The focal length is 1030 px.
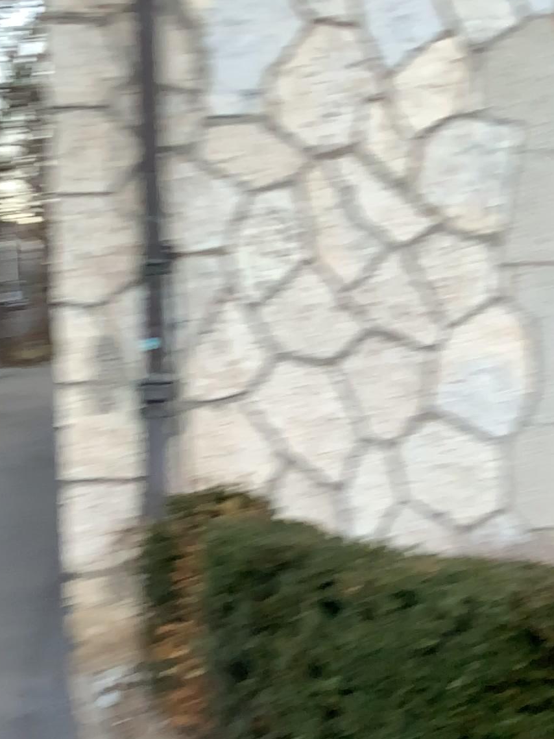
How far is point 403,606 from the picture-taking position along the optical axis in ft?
6.82

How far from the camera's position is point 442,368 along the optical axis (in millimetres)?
4244

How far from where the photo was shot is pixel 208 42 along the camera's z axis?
408 cm

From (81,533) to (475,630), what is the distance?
7.65ft

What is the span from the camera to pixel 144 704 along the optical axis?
3098mm

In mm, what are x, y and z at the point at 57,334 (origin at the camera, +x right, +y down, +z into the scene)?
(-855, -135, 4016)

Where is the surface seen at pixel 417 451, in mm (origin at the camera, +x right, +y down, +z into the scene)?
(581, 339, 4236)

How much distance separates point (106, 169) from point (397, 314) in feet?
4.24

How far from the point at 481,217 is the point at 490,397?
740 mm

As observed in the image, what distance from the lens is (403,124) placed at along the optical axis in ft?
13.8

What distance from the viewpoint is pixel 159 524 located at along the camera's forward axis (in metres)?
3.25

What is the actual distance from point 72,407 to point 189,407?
46 centimetres

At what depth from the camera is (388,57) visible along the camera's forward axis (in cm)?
419

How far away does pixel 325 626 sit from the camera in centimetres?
213

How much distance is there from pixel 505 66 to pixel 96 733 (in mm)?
3042

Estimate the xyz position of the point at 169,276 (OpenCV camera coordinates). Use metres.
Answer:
(-0.42, -0.37, 4.08)

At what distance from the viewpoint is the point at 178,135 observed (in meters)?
4.07
